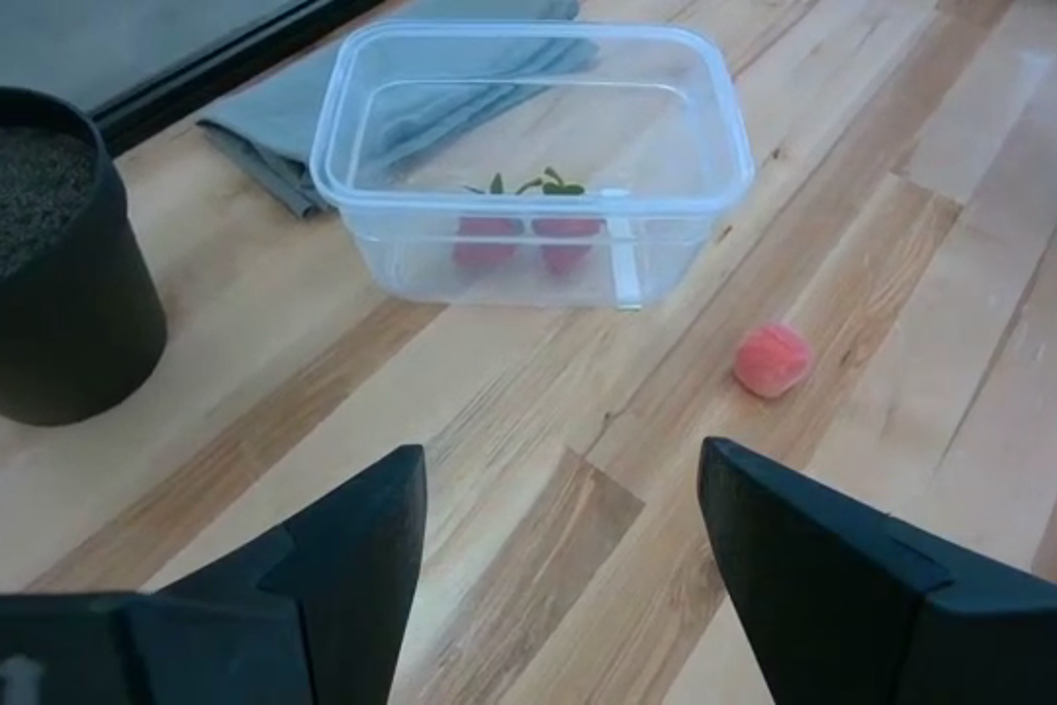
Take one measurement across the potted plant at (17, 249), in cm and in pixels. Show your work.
Physical size: about 13.4 cm
Edges: (17, 89), (17, 420)
Apparent size = 420 - 89 = 331 px
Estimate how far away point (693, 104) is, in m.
0.300
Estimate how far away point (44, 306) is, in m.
0.219
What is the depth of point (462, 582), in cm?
24.5
